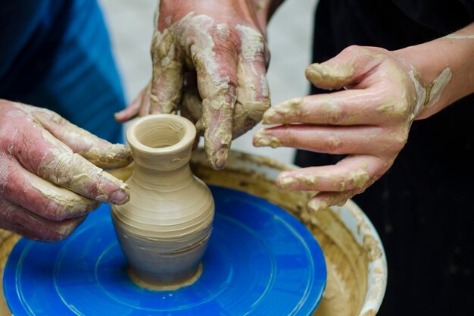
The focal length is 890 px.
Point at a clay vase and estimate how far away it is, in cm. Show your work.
Pixel: (164, 205)
Endpoints: (163, 114), (166, 289)
Span in the image = sqrt((166 - 163)**2 + (289 - 114)**2) = 175 px
Actual span ~ 12.5 cm
Depth = focal length * actual span / span in the image = 890 * 12.5 / 175 = 63.6 cm
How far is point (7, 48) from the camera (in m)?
0.799
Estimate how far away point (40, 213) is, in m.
0.622
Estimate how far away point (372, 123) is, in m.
0.587
